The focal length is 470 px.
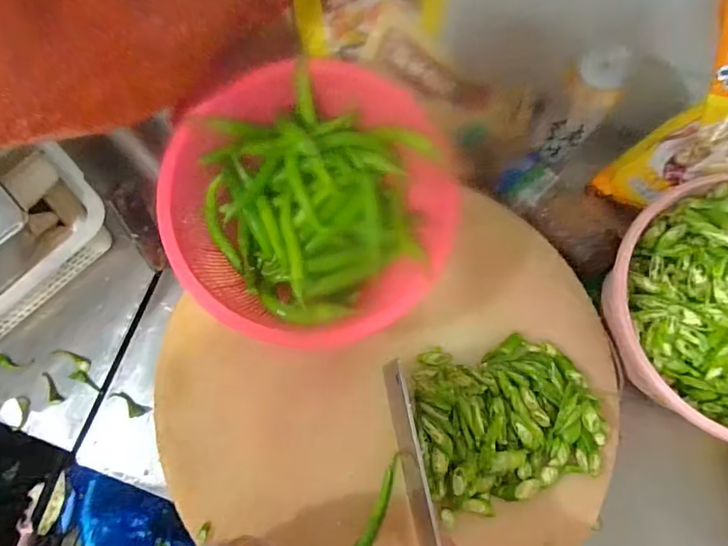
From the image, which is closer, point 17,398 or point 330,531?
point 330,531

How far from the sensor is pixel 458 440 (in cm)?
45.5

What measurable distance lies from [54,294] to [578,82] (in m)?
0.611

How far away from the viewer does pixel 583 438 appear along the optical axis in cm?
47.2

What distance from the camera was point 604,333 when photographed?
51.2 cm

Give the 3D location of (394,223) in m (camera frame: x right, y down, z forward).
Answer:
(0.032, -0.051, 0.495)

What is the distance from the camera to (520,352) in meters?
0.505

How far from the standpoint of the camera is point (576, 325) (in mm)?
511

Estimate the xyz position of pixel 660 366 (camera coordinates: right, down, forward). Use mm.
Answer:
(285, 90, 466)

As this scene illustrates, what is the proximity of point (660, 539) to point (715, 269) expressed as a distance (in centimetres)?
28.0

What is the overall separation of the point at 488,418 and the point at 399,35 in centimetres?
44.5

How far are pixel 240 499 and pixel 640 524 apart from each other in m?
0.410

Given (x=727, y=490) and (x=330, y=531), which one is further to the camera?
(x=727, y=490)

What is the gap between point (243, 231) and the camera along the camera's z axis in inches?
19.40

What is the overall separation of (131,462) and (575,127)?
588 mm

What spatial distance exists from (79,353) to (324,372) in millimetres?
299

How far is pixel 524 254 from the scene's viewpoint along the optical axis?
20.10 inches

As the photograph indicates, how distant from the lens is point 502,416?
1.523 ft

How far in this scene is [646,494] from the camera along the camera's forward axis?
0.504 meters

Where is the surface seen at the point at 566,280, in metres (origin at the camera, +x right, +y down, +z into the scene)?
(0.217, 0.008, 0.514)
